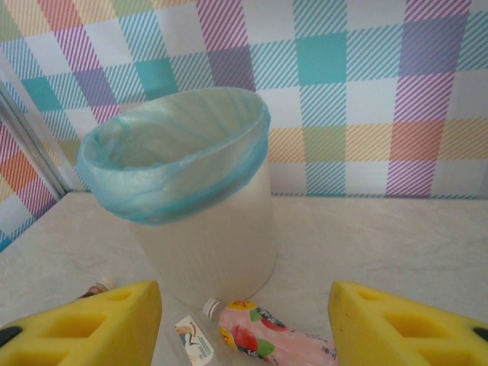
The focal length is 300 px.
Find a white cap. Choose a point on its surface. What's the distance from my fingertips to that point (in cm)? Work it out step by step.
Where the fingertips would meet: at (245, 297), depth ≈ 9.3 cm
White cap: at (210, 305), depth ≈ 45.9 cm
Forward = object depth − fingertip depth = 45.9 − 9.3 = 36.6 cm
Right of the fingertips ≈ -4.7 cm
Down from the fingertips ≈ 15.1 cm
Distance = √(forward² + right² + down²) = √(36.6² + (-4.7)² + 15.1²) = 39.9 cm
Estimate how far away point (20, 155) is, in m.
0.85
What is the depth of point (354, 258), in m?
0.54
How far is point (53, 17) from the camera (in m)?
0.63
